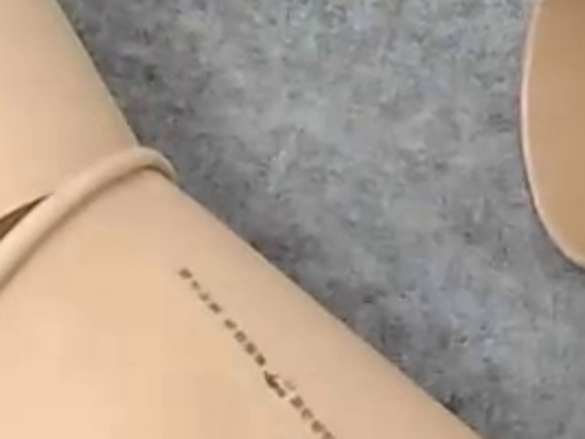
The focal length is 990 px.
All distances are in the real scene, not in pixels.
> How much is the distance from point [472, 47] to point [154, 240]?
11.2 cm.
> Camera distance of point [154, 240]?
14.7 cm.
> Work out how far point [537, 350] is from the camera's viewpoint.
19.3 cm.
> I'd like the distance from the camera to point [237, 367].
13.9 cm.
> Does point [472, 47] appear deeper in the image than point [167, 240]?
Yes.
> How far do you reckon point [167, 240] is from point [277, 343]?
2.2 cm.
